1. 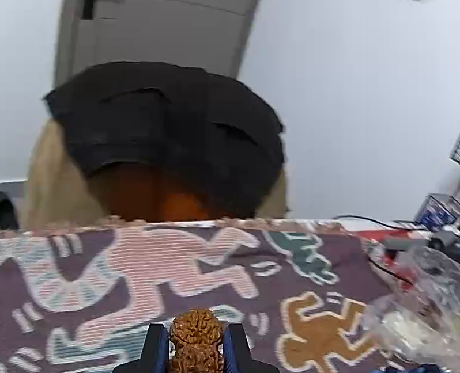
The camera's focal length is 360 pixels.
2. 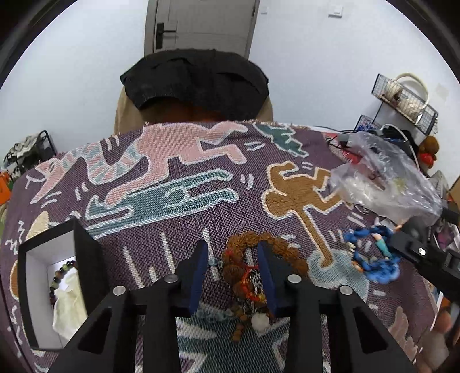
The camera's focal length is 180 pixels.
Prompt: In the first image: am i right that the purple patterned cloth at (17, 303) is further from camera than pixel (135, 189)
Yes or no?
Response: no

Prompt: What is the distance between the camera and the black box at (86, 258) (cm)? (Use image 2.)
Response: 10.9 cm, roughly.

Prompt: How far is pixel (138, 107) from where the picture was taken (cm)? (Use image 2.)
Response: Looks like 36.9 cm.

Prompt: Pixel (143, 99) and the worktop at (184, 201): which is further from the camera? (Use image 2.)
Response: Pixel (143, 99), by depth.

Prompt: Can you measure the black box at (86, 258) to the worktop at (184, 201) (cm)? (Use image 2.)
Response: Somewhere around 14.0 cm.

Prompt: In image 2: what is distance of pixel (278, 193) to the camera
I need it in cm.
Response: Looks like 25.5 cm.

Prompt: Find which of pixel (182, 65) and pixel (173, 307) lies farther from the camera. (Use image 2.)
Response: Pixel (182, 65), I'd say.

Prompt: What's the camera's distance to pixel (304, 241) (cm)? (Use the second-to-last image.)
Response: Approximately 55.6 cm.

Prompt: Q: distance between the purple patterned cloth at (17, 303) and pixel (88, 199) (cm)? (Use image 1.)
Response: About 27.3 cm apart.

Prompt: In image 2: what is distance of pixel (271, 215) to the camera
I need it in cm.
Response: Looks like 22.7 cm.

